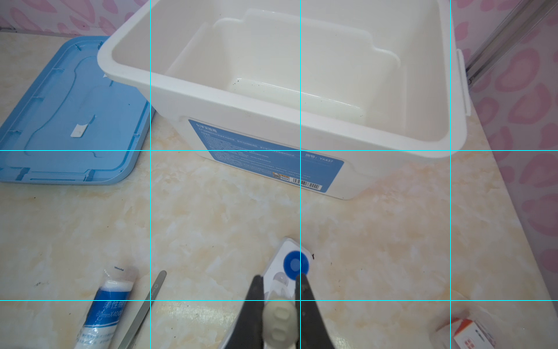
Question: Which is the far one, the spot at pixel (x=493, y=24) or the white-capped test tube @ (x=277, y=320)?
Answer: The spot at pixel (x=493, y=24).

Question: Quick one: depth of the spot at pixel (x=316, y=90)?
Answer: About 375 millimeters.

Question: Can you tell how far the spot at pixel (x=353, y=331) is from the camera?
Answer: About 239 millimeters.

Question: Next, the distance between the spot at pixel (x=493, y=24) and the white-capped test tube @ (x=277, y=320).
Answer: About 613 millimeters.

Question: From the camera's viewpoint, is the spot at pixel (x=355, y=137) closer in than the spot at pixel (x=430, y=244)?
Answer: Yep.

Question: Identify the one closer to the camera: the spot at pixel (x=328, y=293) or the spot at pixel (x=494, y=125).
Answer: The spot at pixel (x=328, y=293).

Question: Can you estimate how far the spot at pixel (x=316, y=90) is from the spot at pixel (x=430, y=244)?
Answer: About 300 millimeters.

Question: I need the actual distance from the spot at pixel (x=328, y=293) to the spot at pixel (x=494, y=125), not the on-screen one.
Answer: About 477 millimeters.

